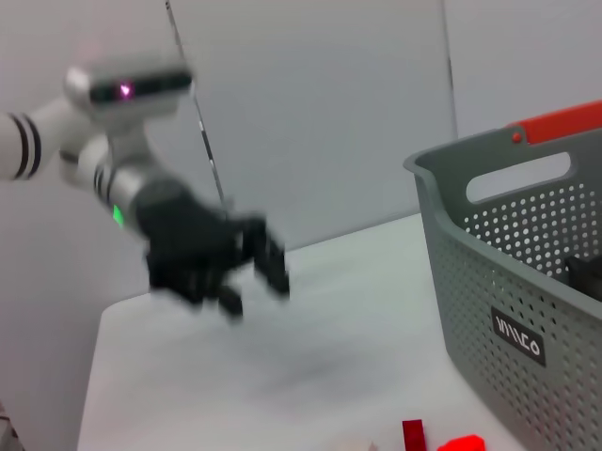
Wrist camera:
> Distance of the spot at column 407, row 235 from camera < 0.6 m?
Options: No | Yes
No
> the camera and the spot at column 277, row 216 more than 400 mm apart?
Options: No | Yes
Yes
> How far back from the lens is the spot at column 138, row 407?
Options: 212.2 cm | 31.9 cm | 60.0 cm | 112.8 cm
60.0 cm
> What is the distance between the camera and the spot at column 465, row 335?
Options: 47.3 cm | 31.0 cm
47.3 cm
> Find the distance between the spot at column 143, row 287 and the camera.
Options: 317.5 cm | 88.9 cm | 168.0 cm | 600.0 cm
88.9 cm
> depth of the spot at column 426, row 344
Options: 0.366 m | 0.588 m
0.588 m
